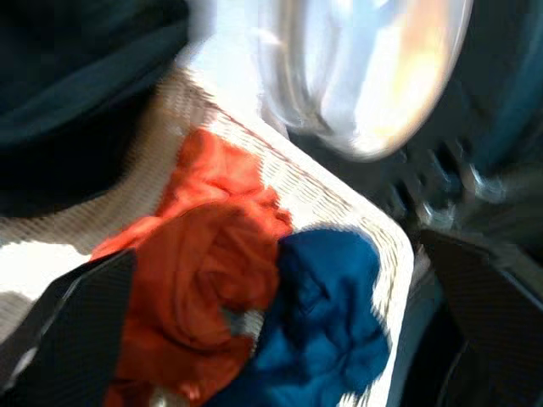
Operator: What distance is point column 377, row 275 from the camera at?
Options: 319 millimeters | 596 millimeters | 91 millimeters | 170 millimeters
Robot: 319 millimeters
Operator: How far into the scene is point column 509, row 384, counting from the camera?
Options: 151 millimeters | 68 millimeters | 101 millimeters | 46 millimeters
Robot: 68 millimeters
Operator: Point column 147, row 119 — depth?
Options: 369 millimeters | 639 millimeters | 1106 millimeters
Robot: 369 millimeters
Operator: What's the depth to point column 460, row 226?
Options: 320 millimeters | 179 millimeters | 100 millimeters | 572 millimeters
Robot: 320 millimeters
Operator: From the camera, how far is point column 30, row 372?
Options: 22 millimeters | 36 millimeters | 56 millimeters | 14 millimeters
Robot: 56 millimeters
Operator: Under 60 millimeters from the camera, point column 103, row 349?
Options: No | Yes
Robot: No
Operator: Need depth of point column 327, row 392 from the camera.
Options: 283 millimeters | 462 millimeters | 754 millimeters | 1232 millimeters
Robot: 283 millimeters
